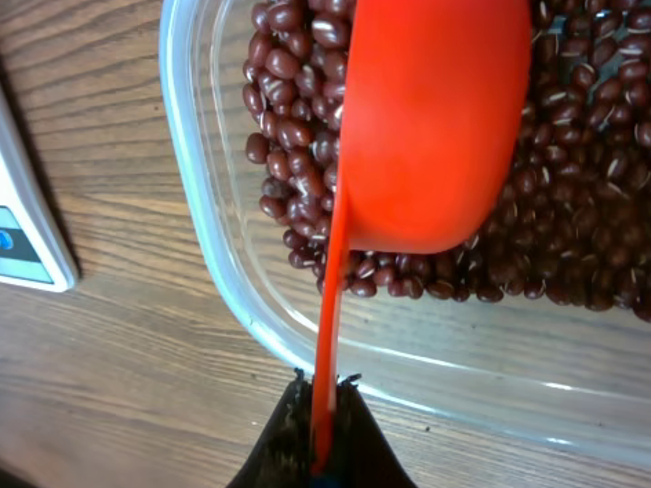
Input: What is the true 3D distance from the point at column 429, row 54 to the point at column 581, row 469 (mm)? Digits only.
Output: 186
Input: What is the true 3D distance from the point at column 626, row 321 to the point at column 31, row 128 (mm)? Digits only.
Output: 299
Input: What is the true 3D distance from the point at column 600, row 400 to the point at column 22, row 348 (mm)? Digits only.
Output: 412
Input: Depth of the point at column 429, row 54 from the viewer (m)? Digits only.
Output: 0.085
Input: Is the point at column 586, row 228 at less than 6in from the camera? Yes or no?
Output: Yes
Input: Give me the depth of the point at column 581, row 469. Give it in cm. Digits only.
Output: 18.4
